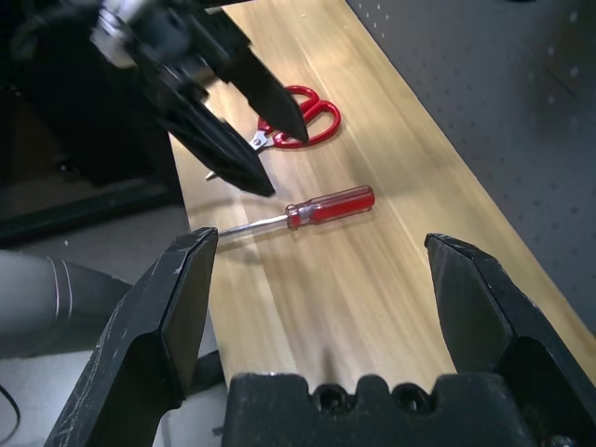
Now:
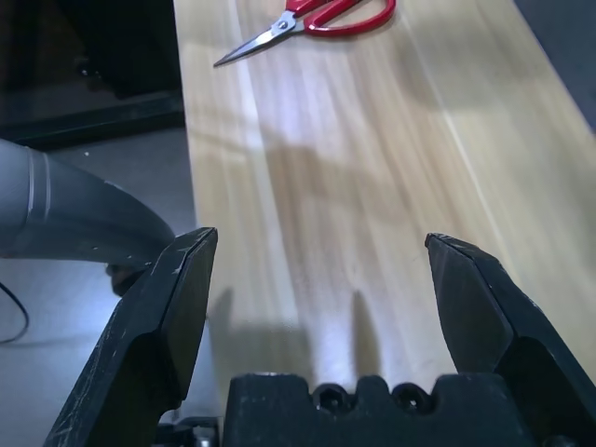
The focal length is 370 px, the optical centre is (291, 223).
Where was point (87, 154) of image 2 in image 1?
[66, 242]
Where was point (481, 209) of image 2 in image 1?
[425, 271]
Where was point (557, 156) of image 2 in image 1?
[473, 223]
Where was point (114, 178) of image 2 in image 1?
[95, 264]
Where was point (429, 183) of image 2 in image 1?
[384, 255]
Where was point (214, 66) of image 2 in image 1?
[207, 179]
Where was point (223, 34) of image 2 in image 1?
hidden
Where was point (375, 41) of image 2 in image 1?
[329, 147]
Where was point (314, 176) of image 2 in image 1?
[296, 259]
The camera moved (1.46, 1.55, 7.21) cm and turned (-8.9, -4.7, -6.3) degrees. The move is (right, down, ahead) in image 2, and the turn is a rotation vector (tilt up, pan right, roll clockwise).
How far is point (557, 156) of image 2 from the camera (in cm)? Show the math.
Same point in image 1: (473, 223)
Lens distortion: small
Corrected for the turn = (473, 223) rotated by (8.9, 4.7, 6.3) degrees = (516, 187)
Shift in x = 516 - 557 = -41 px
Pixels from centre = 516 - 291 = 225 px
Depth = (focal length * move right - pixels from centre * move ahead) / shift = (370 * 1.46 - 225 * 7.21) / (-41) = (540.2 - 1622.25) / (-41) = -1082.05 / (-41) = 26.4 cm
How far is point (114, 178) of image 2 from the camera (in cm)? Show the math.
Same point in image 1: (95, 264)
Lens distortion: small
Corrected for the turn = (95, 264) rotated by (8.9, 4.7, 6.3) degrees = (132, 187)
Shift in x = 132 - 114 = 18 px
Pixels from centre = 132 - 291 = -159 px
Depth = (focal length * move right - pixels from centre * move ahead) / shift = (370 * 1.46 - (-159) * 7.21) / 18 = (540.2 - (-1146.39)) / 18 = 1686.59 / 18 = 93.7 cm
